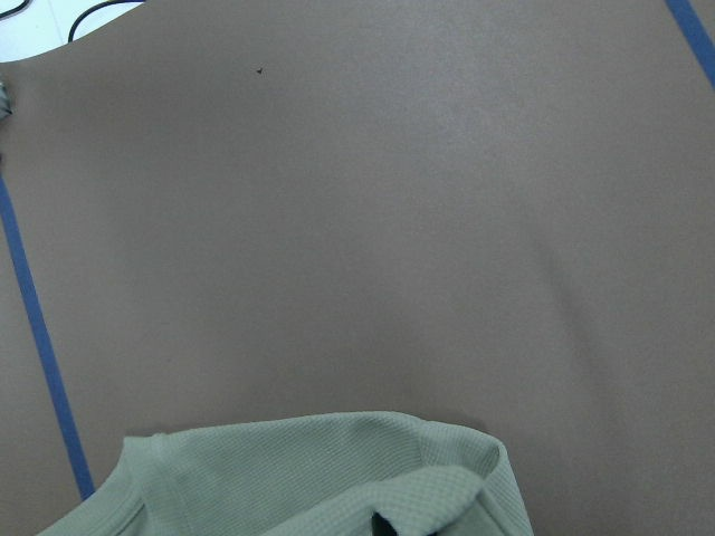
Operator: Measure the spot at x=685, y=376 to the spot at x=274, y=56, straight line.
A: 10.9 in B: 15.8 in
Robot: A
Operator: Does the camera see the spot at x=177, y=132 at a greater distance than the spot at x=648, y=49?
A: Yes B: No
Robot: A
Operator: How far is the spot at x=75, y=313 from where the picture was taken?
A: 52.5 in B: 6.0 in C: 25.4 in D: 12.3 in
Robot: D
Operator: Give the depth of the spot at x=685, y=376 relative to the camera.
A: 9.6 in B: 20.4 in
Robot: A
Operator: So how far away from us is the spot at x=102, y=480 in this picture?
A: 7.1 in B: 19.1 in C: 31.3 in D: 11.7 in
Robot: D
